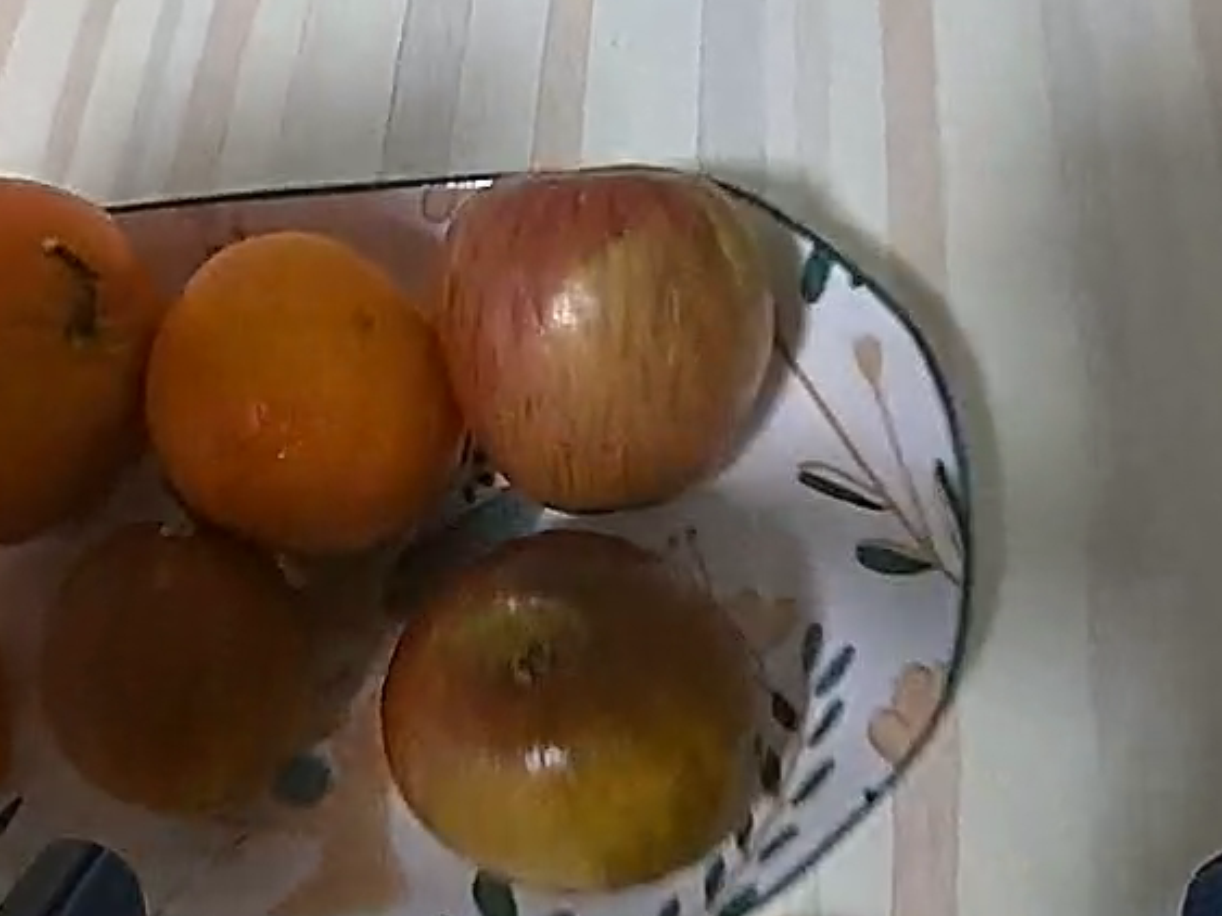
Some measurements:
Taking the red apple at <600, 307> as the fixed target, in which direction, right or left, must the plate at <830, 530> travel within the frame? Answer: left
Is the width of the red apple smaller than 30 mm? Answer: no
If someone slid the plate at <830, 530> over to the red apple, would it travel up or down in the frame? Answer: up
